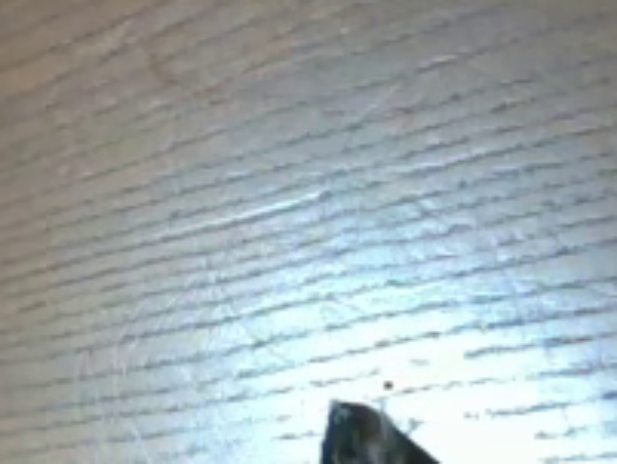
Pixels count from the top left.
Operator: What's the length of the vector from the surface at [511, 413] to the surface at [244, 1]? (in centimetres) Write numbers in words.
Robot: nine centimetres
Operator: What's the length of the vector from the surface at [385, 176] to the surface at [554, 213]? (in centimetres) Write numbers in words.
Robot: three centimetres
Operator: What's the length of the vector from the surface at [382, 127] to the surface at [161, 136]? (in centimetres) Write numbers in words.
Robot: four centimetres
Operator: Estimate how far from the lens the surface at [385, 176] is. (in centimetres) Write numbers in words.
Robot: nineteen centimetres
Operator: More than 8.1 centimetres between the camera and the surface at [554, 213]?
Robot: yes
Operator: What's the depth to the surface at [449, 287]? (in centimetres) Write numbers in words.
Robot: nineteen centimetres
